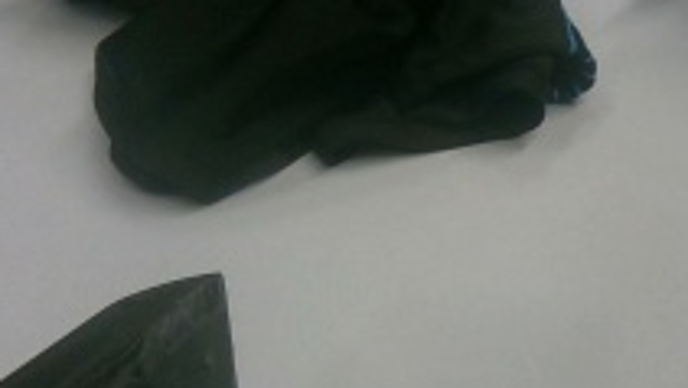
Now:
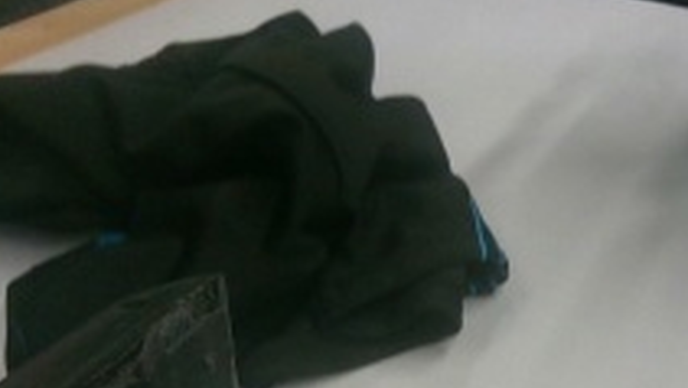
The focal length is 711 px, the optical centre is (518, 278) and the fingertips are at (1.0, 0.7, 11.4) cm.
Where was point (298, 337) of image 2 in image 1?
[379, 114]
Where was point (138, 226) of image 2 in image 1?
out of view
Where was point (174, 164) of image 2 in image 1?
out of view
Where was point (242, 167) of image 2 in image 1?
out of view
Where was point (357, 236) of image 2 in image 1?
[444, 20]
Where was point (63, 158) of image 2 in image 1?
out of view
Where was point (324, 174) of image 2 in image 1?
out of view
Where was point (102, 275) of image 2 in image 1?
[189, 22]
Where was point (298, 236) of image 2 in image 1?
out of view
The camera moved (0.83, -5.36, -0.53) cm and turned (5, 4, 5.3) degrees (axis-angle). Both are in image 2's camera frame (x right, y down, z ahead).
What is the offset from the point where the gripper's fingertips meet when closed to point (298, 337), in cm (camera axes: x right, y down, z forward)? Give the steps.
In image 1: (379, 114)
Lens distortion: small
With the camera's turn undone = (379, 114) rotated by (-5, -4, -5.3) degrees = (317, 192)
Disparity in y = 192 - 337 = -145 px
Pixels from centre = 192 - 278 = -86 px
Depth = (focal length × move down - pixels from centre × move ahead) / disparity = (711 × (-5.36) - (-86) × (-0.53)) / (-145) = (-3810.96 - 45.58) / (-145) = -3856.54 / (-145) = 26.6 cm
Right of the camera = (x - centre x) × depth / focal length = (298 - 518) × 26.6 / 711 = -8.2 cm
Down from the camera = (y - centre y) × depth / focal length = (337 - 278) × 26.6 / 711 = 2.2 cm
Offset = (right, down, depth) - fingertips = (-8.2, 2.2, 26.6) - (1.0, 0.7, 11.4) = (-9.2, 1.5, 15.2) cm
Between the fingers? no
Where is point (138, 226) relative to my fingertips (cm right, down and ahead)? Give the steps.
In image 1: out of view, so can't triangulate
Depth by eye ≈ 25.0 cm
Right of the camera = (x - centre x) × depth / focal length = (138 - 518) × 25.0 / 711 = -13.4 cm
Down from the camera = (y - centre y) × depth / focal length = (226 - 278) × 25.0 / 711 = -1.8 cm
Offset = (right, down, depth) - fingertips = (-13.4, -1.8, 25.0) - (1.0, 0.7, 11.4) = (-14.4, -2.5, 13.6) cm
Between the fingers? no
